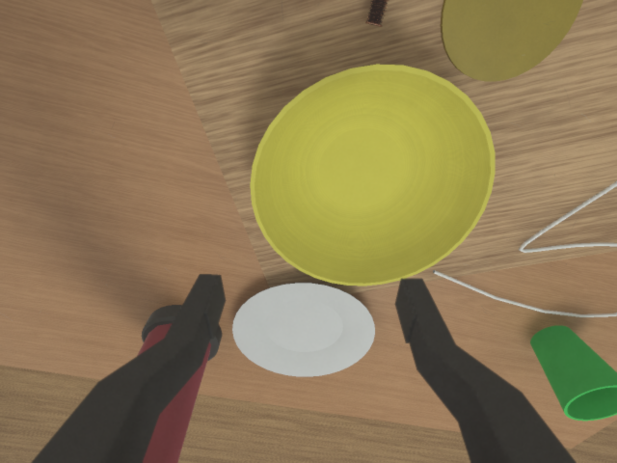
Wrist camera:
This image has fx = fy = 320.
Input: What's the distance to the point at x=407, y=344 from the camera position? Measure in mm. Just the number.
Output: 406
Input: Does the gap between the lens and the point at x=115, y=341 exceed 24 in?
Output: no
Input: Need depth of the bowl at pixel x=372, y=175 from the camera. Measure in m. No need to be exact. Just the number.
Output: 0.27
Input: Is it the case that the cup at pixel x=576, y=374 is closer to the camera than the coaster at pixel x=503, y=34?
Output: no
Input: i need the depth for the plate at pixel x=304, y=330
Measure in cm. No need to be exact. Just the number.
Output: 39
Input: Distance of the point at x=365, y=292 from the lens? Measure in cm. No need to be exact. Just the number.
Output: 36
